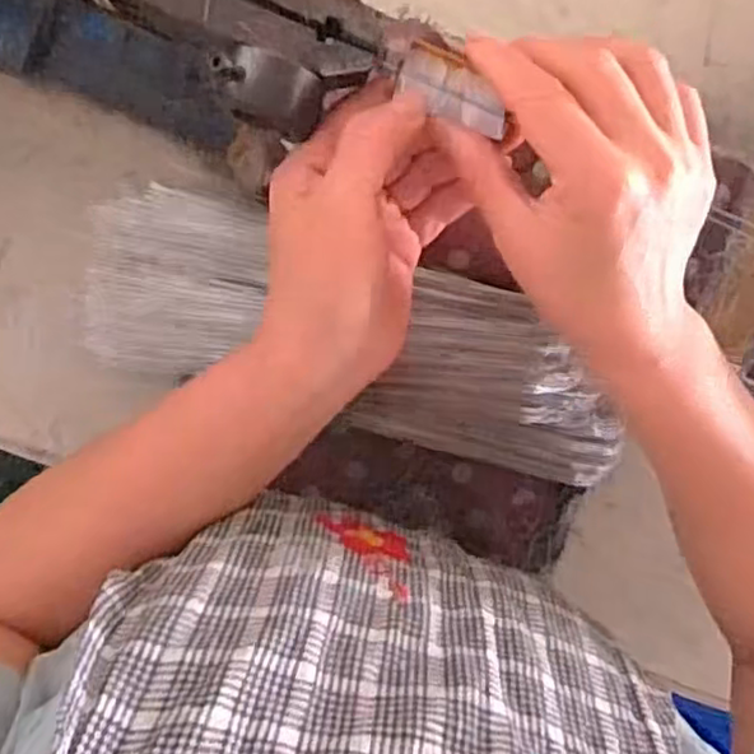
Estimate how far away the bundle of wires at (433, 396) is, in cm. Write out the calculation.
Endpoints: (84, 286), (617, 426)
True size ≈ 31.3 cm
Apparent size = √((617 - 84)² + (426 - 286)²) = 551 px
Focal length ≈ 820 px
Depth = focal length · true size / apparent size = 820 · 31.3 / 551 = 46.6 cm
